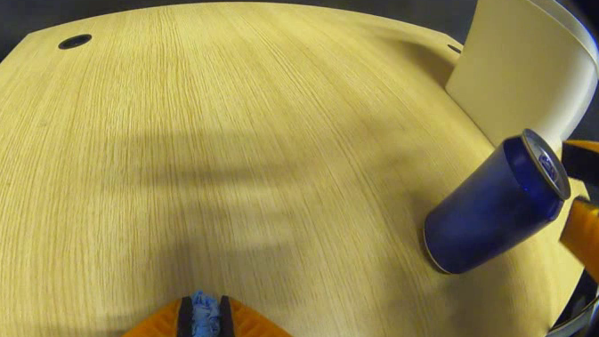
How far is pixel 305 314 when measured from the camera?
0.485ft

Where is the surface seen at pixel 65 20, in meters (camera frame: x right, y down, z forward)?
(-0.391, -0.333, 0.325)

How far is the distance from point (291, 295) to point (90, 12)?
0.58 meters

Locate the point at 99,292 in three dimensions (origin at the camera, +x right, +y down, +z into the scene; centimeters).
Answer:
(-10.9, 8.3, 11.8)

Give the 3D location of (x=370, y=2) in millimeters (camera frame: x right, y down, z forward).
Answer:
(191, -398, 511)

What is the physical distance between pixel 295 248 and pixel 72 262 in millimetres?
141

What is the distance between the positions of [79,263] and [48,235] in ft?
0.12

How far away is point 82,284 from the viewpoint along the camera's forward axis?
11.7 cm

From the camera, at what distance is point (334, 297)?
0.522 feet

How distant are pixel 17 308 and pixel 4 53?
0.52m

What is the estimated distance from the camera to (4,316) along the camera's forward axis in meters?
0.08

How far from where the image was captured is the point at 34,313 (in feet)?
0.30

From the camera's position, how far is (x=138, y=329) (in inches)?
3.55

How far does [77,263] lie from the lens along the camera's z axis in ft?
0.40

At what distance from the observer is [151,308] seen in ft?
0.40

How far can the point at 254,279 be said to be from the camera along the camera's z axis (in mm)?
153
